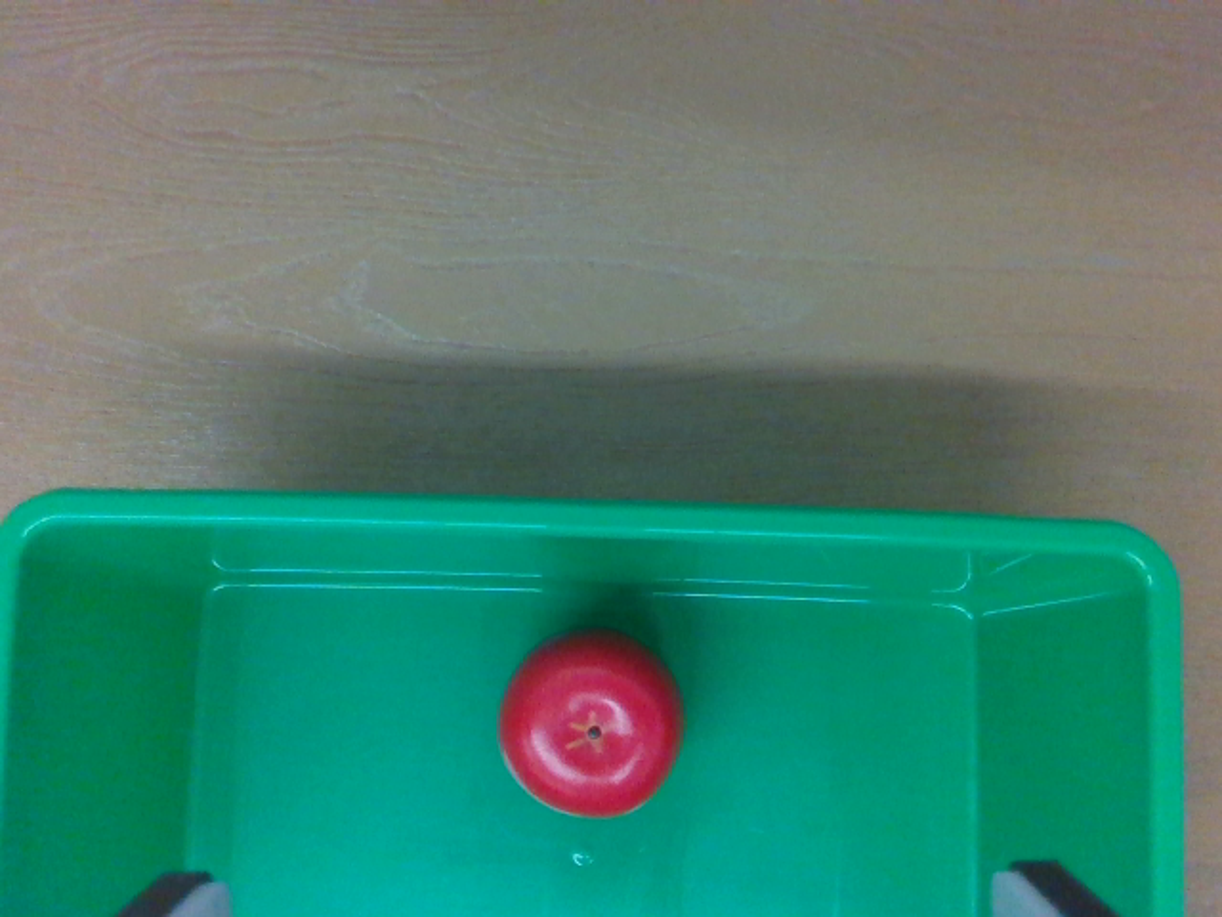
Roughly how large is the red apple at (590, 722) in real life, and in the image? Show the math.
True size ≈ 7.1 cm
Edges: (590, 631), (590, 816)
Apparent size = 816 - 631 = 185 px
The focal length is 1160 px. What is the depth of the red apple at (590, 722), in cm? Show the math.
Depth = focal length * true size / apparent size = 1160 * 7.1 / 185 = 44.5 cm
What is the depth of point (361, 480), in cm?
53.0
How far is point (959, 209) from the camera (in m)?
0.541
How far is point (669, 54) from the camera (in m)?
0.546
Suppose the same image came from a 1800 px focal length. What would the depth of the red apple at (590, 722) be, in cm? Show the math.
Depth = focal length * true size / apparent size = 1800 * 7.1 / 185 = 69.1 cm
